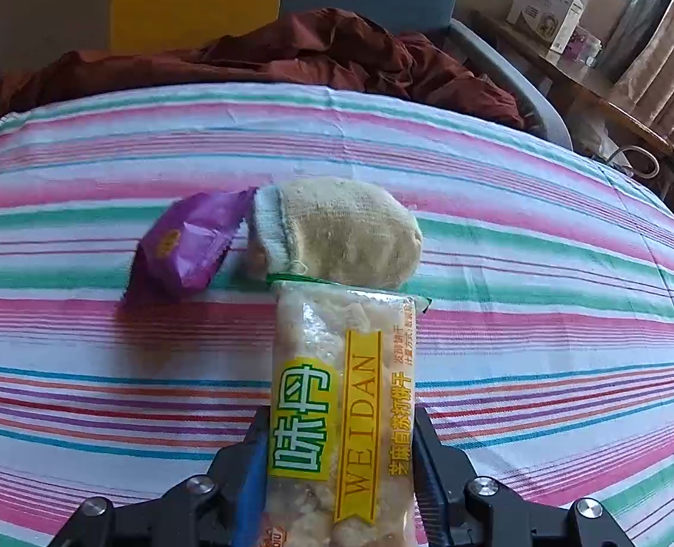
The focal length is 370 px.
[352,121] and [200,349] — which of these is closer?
[200,349]

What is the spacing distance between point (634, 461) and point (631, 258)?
0.20 metres

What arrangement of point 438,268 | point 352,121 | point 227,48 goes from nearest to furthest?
point 438,268 → point 352,121 → point 227,48

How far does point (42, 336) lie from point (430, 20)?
88.2 centimetres

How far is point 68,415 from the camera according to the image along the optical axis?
0.12 meters

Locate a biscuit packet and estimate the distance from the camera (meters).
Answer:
[342,421], 0.100 meters

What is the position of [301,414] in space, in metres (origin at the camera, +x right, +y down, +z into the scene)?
(-0.010, 0.041, 0.100)

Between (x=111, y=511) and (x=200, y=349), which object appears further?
(x=200, y=349)

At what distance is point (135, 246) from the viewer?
0.17m

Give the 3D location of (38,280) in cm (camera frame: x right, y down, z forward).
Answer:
(-16.2, -0.2, 15.0)

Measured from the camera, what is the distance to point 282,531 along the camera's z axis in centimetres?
8.1

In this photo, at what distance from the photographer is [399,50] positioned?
0.45 m

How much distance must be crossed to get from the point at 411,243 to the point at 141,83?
30.3 cm

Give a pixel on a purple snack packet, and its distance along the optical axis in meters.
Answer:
(188, 243), 0.136 meters

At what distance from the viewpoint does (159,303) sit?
15.8 cm

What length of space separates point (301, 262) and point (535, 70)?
0.83m

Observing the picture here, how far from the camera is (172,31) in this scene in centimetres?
60.7

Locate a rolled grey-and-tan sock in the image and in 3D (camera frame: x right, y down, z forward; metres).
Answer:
[342, 229], at (0.002, -0.019, 0.154)

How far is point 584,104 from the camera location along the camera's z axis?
0.60m

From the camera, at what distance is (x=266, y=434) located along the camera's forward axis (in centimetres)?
9.8
